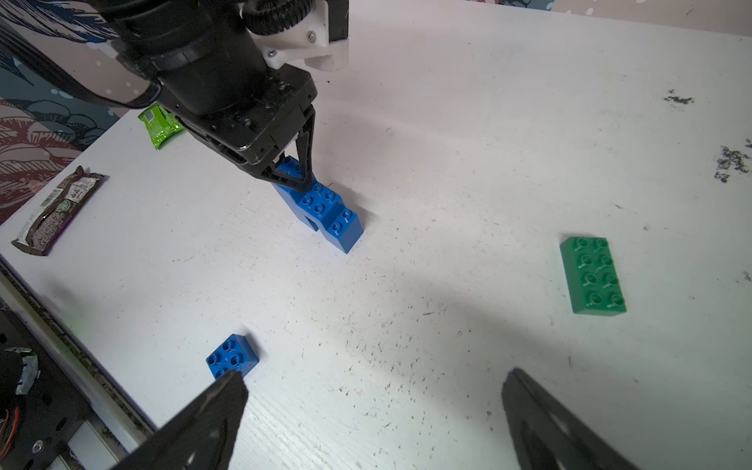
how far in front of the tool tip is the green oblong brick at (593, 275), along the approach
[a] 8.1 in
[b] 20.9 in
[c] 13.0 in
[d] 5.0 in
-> d
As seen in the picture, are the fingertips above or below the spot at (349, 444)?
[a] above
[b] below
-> a
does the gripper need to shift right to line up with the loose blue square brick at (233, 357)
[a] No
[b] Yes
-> a
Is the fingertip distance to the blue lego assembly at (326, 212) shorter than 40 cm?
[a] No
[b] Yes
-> b
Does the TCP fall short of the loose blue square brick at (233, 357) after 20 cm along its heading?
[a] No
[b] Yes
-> a
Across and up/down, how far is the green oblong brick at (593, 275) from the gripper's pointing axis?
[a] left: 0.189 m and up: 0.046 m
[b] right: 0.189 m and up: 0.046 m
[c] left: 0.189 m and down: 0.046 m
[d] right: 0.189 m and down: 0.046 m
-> d
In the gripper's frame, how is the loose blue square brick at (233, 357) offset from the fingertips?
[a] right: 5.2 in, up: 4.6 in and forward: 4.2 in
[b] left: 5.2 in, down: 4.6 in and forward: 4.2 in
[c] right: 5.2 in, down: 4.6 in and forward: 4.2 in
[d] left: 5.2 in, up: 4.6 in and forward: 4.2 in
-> b
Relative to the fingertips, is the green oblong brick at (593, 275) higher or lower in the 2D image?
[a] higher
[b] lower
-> a
